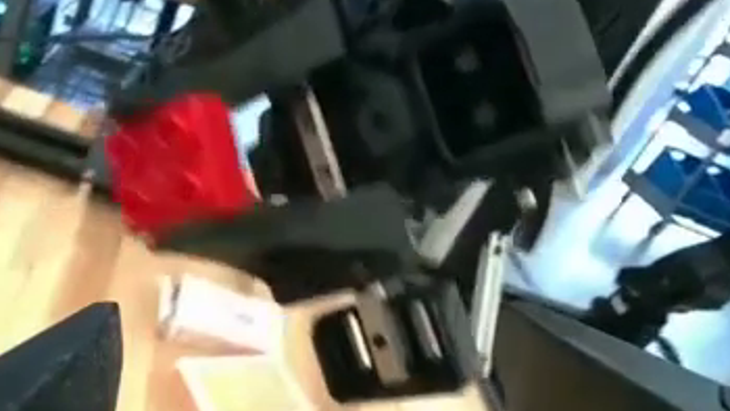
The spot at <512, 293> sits 849 mm from the camera.
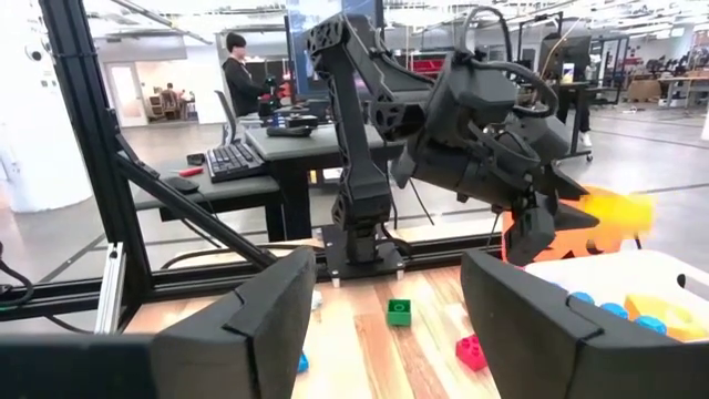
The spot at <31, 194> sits 3420 mm from the camera.
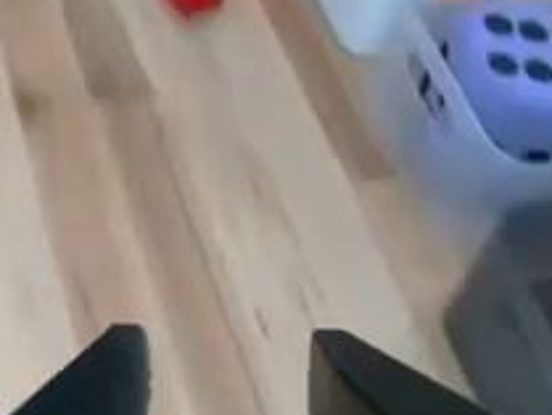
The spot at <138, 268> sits 436 mm from the camera.
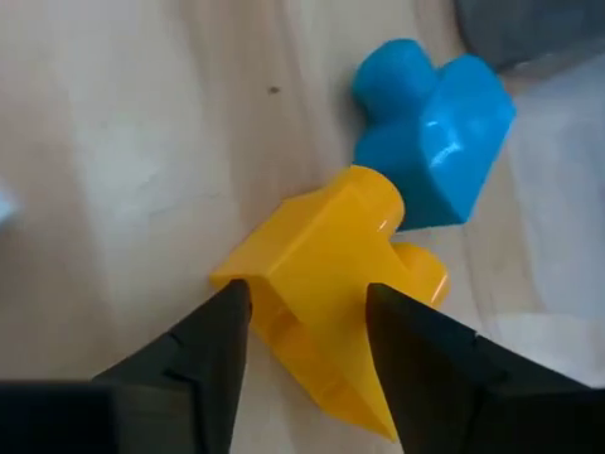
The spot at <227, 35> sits 131 mm from the camera.
